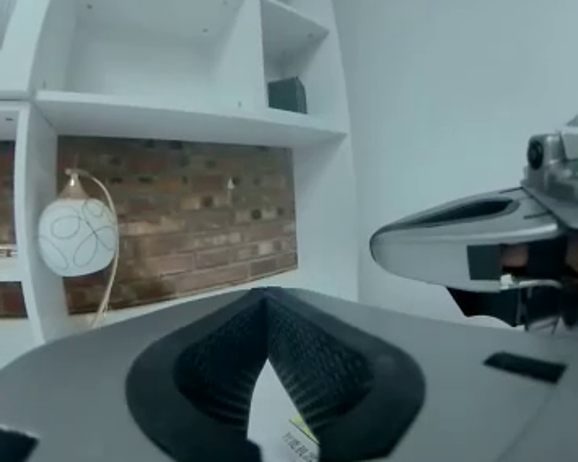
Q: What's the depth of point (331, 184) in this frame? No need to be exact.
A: 707 millimetres
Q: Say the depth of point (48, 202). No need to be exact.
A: 328 millimetres
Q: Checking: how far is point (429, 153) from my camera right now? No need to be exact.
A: 766 millimetres
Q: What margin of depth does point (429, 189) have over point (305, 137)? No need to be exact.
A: 148 millimetres
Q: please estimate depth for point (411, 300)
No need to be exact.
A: 647 millimetres
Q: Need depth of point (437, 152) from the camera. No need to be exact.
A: 742 millimetres
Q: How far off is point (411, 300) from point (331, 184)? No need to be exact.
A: 385 millimetres
